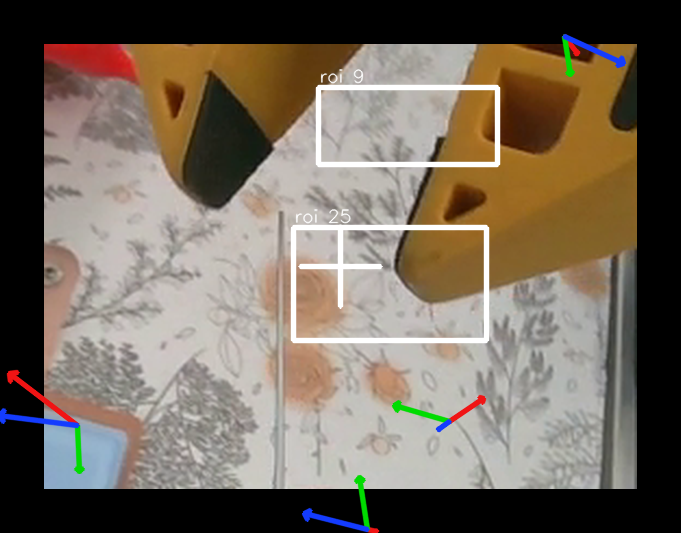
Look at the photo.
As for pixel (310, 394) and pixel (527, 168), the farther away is pixel (310, 394).
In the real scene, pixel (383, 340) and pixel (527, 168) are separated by 10.9 inches, point to point.
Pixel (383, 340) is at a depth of 15.2 inches.
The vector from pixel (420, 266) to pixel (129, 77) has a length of 12.3 inches.
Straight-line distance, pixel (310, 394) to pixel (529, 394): 4.1 inches.
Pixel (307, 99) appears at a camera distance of 6.5 inches.
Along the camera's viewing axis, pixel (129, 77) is 15.7 inches out.
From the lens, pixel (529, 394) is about 15.6 inches away.
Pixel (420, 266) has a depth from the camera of 4.8 inches.
